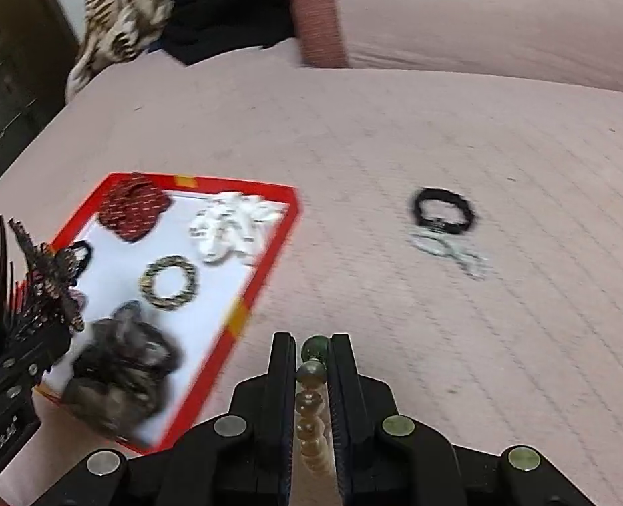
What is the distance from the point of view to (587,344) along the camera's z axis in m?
0.250

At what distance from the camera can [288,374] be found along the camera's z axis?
103 mm

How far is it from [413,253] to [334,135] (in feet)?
0.643

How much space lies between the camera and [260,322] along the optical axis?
1.074ft

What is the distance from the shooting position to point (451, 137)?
421mm

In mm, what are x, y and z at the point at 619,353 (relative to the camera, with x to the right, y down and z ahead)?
(229, 77, 236)

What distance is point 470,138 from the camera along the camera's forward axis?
16.32 inches

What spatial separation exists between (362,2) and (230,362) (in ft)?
1.728

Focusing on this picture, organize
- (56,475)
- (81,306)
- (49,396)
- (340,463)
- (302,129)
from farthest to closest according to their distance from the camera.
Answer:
(302,129)
(81,306)
(49,396)
(56,475)
(340,463)

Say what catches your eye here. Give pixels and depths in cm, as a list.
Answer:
- bed (579, 312): 26.8 cm

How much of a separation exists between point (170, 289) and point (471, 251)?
26.4 centimetres

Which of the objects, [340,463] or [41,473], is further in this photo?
[41,473]

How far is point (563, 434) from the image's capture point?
0.216 m

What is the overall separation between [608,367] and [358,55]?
546mm

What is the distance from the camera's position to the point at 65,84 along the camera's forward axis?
1.049 metres

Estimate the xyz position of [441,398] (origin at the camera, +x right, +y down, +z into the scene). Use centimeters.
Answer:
(8.8, 9.9, 25.7)

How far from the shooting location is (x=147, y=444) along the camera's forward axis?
0.261 meters

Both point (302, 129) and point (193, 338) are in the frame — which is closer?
point (193, 338)
